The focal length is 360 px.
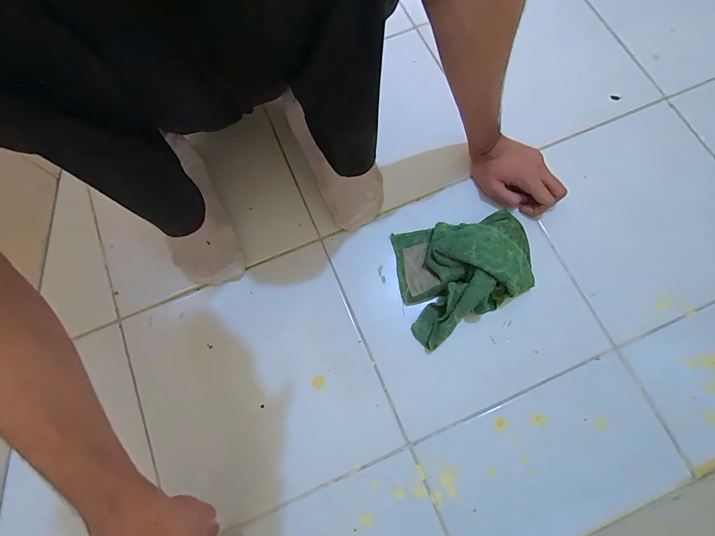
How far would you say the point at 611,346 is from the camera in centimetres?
46.3

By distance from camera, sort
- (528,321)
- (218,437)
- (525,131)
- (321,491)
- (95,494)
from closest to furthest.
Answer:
(95,494)
(321,491)
(528,321)
(218,437)
(525,131)

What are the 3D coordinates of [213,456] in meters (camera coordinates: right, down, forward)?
(-0.228, 0.298, 0.572)

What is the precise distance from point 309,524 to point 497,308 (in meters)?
0.353

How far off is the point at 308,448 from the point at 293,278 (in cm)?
22.3

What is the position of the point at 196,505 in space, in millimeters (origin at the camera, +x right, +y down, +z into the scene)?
(-153, 226, 344)

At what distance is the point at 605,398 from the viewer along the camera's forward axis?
449 mm

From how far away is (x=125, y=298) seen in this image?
506 mm

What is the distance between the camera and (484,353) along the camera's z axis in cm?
47.4

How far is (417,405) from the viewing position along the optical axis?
45.9 cm

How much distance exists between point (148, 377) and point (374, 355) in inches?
15.36

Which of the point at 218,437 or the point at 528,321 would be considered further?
the point at 218,437

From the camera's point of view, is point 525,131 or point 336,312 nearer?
point 336,312

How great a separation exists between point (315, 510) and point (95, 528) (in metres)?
0.227

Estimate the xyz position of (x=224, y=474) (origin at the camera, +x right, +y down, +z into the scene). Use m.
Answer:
(-0.206, 0.322, 0.561)

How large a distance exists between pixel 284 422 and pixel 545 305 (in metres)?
0.375

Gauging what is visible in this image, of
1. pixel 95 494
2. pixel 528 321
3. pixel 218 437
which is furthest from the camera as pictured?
pixel 218 437

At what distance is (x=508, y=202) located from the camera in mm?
532

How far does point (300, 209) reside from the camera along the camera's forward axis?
21.25 inches

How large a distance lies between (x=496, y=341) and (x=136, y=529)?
421 mm

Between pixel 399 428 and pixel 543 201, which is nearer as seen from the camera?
pixel 399 428

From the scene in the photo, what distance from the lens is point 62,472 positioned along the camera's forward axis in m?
0.277

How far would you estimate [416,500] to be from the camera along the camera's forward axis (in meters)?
0.430
